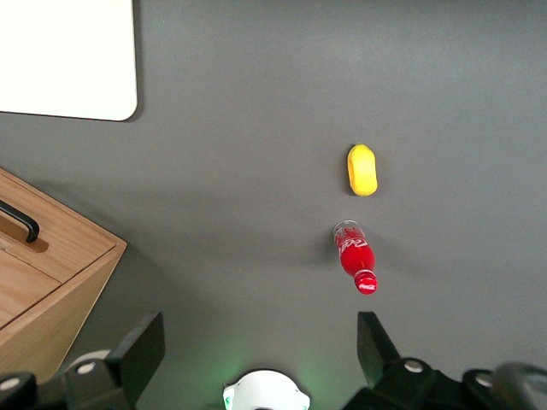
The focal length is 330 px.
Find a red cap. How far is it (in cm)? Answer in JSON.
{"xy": [365, 279], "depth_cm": 43.1}
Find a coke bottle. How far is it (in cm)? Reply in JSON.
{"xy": [355, 254], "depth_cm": 48.3}
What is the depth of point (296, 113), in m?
0.55
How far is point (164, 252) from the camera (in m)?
0.63
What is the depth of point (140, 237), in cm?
61.9
